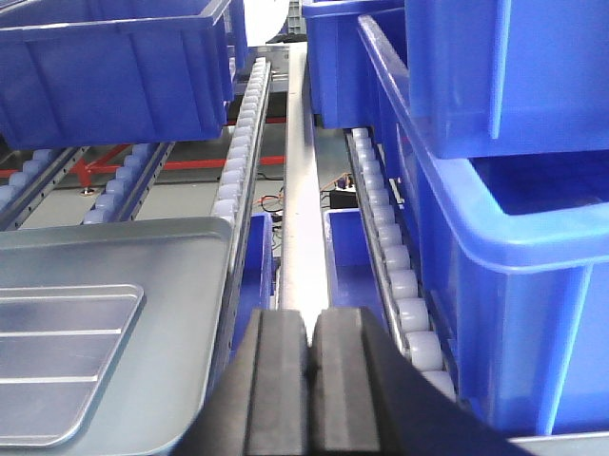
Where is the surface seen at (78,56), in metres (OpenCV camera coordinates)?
(-0.287, -0.195, 0.604)

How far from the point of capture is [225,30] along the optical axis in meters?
0.697

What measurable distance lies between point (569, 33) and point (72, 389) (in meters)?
0.360

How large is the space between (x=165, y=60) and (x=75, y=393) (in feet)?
1.423

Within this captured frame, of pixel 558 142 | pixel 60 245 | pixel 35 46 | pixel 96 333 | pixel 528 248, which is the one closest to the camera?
pixel 528 248

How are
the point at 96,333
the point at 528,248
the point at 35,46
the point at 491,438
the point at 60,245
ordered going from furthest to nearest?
the point at 35,46
the point at 60,245
the point at 96,333
the point at 528,248
the point at 491,438

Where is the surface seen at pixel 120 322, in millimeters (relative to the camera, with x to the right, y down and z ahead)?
(-142, 88, 366)

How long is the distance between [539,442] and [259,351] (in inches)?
9.18

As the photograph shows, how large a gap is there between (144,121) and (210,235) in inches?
10.86

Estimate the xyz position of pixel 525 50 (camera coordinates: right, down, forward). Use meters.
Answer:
(0.101, -0.073, 0.218)

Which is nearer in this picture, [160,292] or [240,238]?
[160,292]

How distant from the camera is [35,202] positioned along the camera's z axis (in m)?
0.637

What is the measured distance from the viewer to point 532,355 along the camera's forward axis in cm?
23.3

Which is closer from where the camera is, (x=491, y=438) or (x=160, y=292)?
(x=491, y=438)

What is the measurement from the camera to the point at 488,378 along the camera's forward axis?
0.254 metres

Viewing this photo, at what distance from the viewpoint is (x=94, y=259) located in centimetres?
44.0

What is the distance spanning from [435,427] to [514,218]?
0.465ft

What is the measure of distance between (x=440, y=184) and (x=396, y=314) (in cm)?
17.8

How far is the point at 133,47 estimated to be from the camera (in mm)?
601

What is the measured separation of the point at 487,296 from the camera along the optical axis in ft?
0.759

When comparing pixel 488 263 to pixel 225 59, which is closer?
pixel 488 263

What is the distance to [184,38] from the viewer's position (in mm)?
601

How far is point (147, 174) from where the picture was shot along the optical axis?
63.9cm
